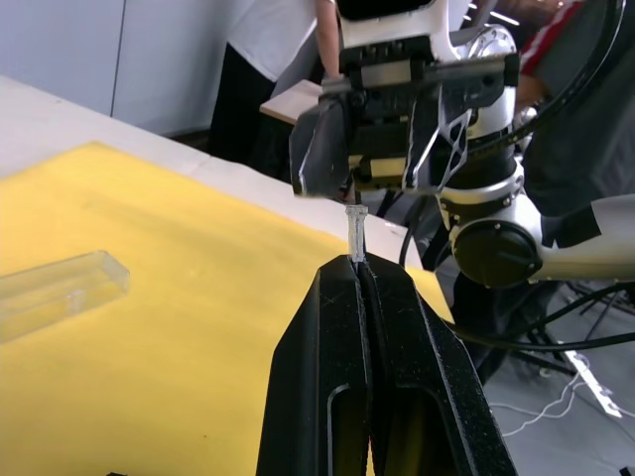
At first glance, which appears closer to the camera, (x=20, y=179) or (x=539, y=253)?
(x=539, y=253)

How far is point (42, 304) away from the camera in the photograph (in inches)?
11.22

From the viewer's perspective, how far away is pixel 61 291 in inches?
11.85

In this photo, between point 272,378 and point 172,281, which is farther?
point 172,281

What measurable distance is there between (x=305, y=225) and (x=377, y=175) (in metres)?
0.389

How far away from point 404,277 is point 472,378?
2.4 cm

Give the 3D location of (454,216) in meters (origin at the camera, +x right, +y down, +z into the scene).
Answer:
(0.110, -0.017, 0.310)

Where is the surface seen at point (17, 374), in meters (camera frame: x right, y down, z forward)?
(-0.184, 0.084, 0.237)

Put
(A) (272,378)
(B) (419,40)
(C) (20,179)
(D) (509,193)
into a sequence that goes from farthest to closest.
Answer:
(C) (20,179)
(D) (509,193)
(B) (419,40)
(A) (272,378)

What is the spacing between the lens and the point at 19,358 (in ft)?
0.806

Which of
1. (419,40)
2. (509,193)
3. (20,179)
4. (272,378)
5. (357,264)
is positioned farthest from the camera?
(20,179)

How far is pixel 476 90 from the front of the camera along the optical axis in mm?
154

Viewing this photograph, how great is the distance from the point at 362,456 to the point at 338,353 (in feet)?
0.053

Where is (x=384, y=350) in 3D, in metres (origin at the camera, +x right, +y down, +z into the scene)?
(0.011, 0.018, 0.063)

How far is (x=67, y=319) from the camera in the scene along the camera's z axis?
0.282 meters

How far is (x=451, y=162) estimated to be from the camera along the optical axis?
5.67 inches

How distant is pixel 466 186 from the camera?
288 millimetres

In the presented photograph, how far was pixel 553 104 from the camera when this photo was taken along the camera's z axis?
0.681 ft

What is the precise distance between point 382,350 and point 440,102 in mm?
117

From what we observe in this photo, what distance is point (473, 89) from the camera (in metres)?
0.154

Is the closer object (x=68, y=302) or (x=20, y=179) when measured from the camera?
(x=68, y=302)

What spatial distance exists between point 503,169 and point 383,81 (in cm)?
15.6

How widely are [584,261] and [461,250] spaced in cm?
9.7
